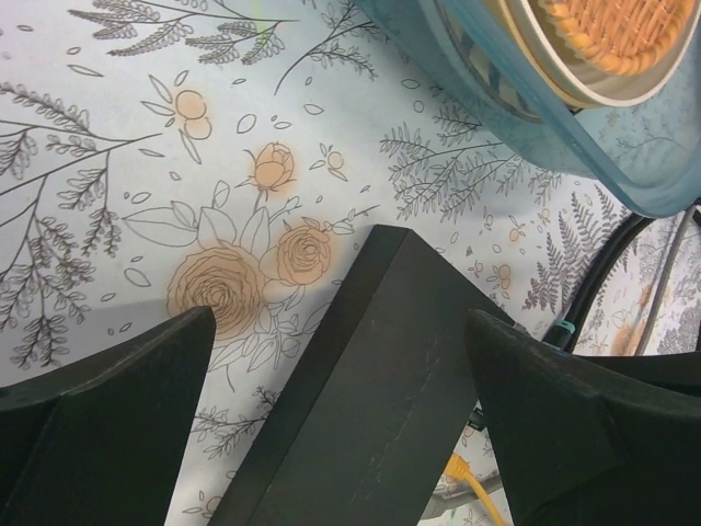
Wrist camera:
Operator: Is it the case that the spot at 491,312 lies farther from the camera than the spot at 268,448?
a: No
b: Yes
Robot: b
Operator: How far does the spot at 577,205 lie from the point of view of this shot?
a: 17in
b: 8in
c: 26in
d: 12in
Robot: d
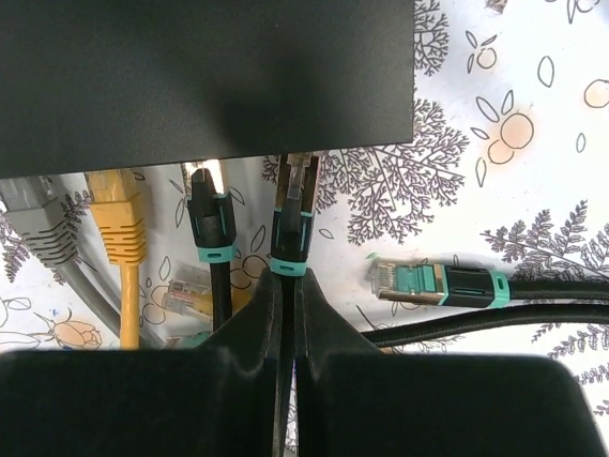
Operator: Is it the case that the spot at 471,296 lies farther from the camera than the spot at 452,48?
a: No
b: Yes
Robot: b
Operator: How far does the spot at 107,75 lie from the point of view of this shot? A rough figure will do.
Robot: 4in
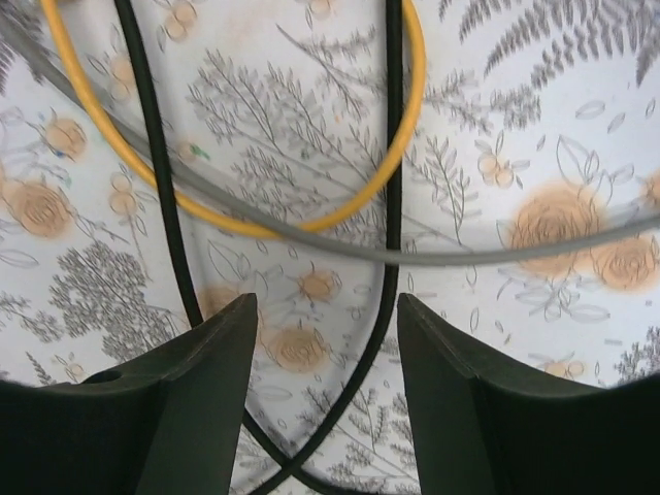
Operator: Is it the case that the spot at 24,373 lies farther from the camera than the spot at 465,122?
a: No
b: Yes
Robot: b
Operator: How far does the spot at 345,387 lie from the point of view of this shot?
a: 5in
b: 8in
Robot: b
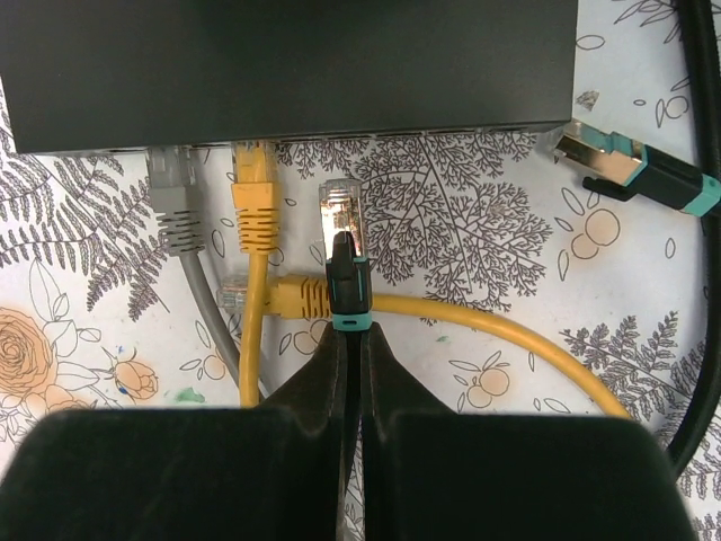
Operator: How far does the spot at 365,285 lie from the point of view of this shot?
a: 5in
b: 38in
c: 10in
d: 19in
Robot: a
